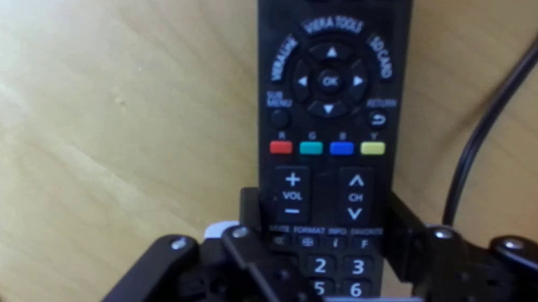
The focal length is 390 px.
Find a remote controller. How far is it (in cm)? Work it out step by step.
Position in the image: (332, 23)
Edges: (259, 139), (396, 139)
Size in pixels = 396 − 259 = 137 px
Physical size ≈ 4.7 cm
Depth = focal length × physical size ÷ size in pixels = 390 × 4.7 ÷ 137 = 13.4 cm
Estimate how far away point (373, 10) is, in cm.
12.0
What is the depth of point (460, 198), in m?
0.173
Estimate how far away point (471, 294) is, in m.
0.089
